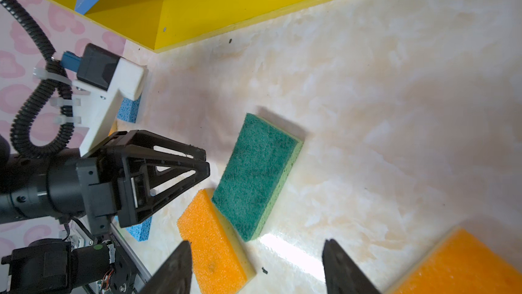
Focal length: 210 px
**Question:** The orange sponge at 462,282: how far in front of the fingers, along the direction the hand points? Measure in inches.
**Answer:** 0.4 inches

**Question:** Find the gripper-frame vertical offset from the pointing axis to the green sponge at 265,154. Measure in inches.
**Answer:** down: 1.1 inches

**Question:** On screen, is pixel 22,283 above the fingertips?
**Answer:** no

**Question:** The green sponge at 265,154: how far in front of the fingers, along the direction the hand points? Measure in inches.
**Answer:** 4.9 inches

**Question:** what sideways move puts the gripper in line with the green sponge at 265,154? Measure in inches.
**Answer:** right: 0.5 inches

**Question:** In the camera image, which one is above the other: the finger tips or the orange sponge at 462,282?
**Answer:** the finger tips

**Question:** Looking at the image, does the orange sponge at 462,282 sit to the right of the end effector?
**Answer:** yes

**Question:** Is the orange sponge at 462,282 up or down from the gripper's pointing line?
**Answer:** down

